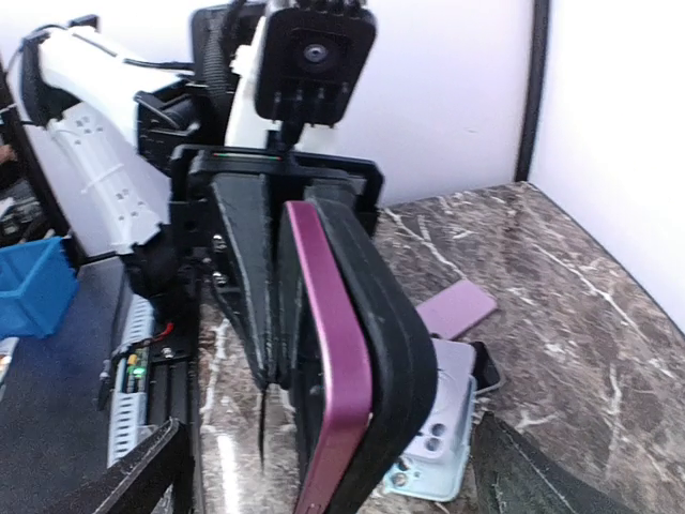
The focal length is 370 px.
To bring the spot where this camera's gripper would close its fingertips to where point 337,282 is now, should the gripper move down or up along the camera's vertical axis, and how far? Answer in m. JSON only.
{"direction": "up", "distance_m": 0.047}

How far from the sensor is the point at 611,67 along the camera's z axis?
44.8 cm

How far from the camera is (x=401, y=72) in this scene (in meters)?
0.601

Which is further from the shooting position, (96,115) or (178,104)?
(96,115)

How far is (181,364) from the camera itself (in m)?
0.457

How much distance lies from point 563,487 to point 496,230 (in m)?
0.624

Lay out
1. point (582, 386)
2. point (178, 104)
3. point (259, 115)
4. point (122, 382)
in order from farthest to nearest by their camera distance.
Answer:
point (122, 382) → point (582, 386) → point (178, 104) → point (259, 115)

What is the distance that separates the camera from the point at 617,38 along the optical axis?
410 millimetres

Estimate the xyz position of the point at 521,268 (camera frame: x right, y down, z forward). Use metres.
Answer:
(0.305, 0.016, 0.540)

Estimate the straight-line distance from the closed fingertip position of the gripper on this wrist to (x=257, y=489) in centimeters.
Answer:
31.3

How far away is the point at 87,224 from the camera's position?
0.624m

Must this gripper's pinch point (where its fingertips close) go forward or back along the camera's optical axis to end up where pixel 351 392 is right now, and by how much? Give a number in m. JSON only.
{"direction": "back", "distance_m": 0.039}

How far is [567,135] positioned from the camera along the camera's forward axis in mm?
610

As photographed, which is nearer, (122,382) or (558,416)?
(558,416)

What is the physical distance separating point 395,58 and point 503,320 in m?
0.473

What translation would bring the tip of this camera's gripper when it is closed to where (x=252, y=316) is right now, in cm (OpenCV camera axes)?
(-2.6, -3.3, 2.1)

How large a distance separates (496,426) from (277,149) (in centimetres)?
13.8

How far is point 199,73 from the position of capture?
0.208 metres

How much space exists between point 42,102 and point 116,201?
0.154 metres

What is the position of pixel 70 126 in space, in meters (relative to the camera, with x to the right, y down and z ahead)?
(-0.301, -0.150, 0.329)

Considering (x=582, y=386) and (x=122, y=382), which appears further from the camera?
(x=122, y=382)

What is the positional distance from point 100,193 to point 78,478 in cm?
35.5

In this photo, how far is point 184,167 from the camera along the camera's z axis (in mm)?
152

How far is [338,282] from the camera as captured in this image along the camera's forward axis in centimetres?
7.0

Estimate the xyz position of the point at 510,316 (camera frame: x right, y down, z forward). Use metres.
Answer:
(0.250, 0.082, 0.473)

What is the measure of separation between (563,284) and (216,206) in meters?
0.554

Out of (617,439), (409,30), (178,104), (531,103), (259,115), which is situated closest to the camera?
(259,115)
